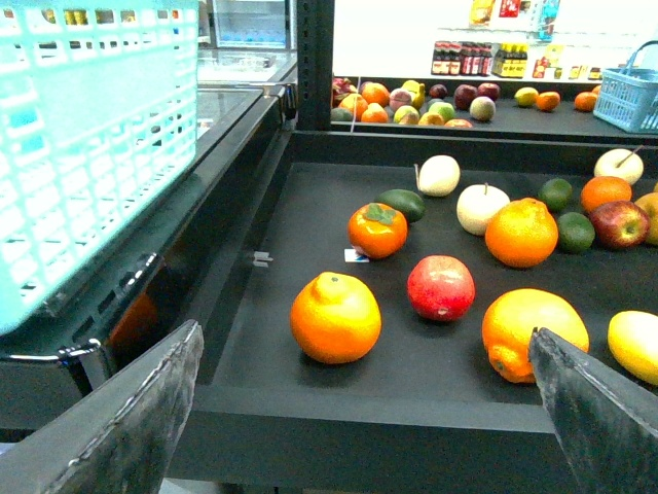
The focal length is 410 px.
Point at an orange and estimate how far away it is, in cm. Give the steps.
Pixel: (336, 317)
Endpoints: (308, 283), (363, 356)
Apparent size = √((363 − 308)² + (356 − 283)²) = 91 px
Actual size ≈ 9.3 cm
Distance from the camera = focal length × actual size / apparent size = 410 × 9.3 / 91 = 41.9 cm
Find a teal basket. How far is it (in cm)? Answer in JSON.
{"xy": [94, 134], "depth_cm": 27.4}
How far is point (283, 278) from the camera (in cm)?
58.6
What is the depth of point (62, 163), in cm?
24.6
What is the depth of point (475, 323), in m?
0.503
